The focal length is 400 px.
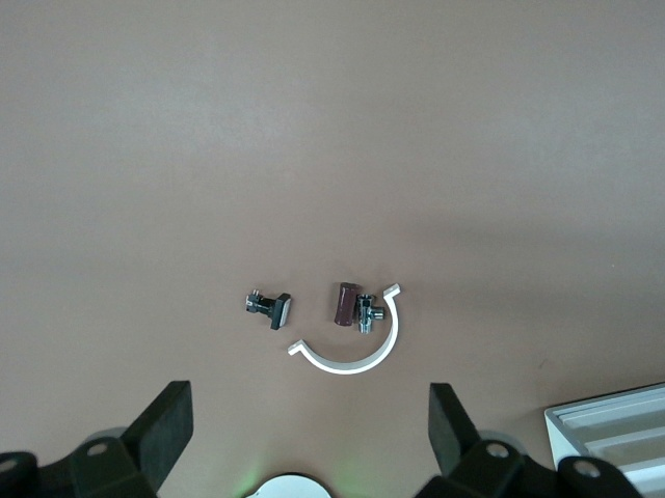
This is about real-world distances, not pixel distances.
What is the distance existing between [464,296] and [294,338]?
0.275 meters

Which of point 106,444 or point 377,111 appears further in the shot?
point 377,111

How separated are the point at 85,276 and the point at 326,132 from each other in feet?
1.436

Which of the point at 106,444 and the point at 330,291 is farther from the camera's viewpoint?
the point at 330,291

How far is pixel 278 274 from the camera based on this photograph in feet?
2.033

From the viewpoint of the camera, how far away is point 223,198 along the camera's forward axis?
597 millimetres

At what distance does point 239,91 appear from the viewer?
56.3 centimetres

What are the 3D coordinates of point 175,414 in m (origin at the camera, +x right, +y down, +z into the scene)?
(-0.054, 0.055, 0.135)

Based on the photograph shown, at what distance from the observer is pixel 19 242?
2.030 feet

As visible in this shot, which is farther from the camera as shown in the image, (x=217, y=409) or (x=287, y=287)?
(x=217, y=409)

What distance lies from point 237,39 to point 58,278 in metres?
0.457

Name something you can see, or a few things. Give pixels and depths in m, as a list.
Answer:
- cabinet (613, 424): 0.624 m

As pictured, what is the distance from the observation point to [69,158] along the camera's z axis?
0.589 meters

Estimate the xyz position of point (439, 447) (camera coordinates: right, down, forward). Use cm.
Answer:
(3.6, 6.7, 13.8)

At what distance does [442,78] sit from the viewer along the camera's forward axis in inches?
21.75

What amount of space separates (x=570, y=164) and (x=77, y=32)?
717 mm

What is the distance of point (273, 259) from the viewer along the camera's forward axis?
0.615 metres

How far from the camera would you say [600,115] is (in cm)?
55.8
